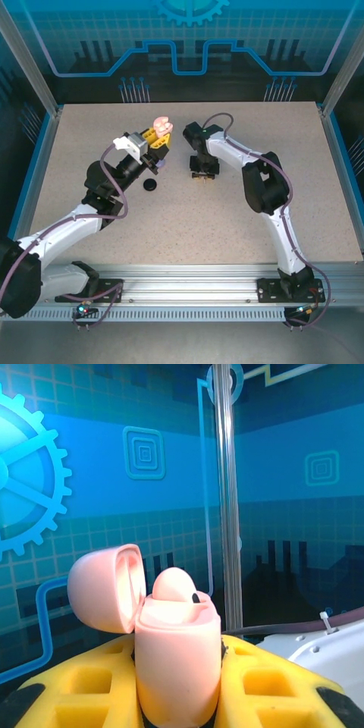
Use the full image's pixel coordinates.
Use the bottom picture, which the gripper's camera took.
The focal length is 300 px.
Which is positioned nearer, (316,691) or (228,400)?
(316,691)

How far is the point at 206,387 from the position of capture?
2.660 ft

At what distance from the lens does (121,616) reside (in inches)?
2.62

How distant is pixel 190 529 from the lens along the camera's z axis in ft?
2.594

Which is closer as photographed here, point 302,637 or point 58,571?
point 302,637

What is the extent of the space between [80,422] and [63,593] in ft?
1.085

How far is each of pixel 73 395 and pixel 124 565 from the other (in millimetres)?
591

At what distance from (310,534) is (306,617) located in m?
0.216

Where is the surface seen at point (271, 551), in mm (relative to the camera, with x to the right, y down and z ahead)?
(244, 16, 815)

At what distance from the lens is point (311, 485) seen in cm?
71.3

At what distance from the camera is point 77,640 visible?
1.893ft

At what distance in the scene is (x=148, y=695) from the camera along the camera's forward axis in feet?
0.218

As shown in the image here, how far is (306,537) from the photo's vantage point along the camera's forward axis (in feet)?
2.434

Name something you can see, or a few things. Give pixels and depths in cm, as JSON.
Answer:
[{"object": "pale pink charging case", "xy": [177, 667], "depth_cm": 6.1}]

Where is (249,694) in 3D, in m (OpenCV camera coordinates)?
(0.016, 0.035, 0.069)

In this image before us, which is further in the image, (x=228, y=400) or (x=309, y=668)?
(x=228, y=400)

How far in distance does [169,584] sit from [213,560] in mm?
790

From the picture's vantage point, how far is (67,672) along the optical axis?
6.9 cm
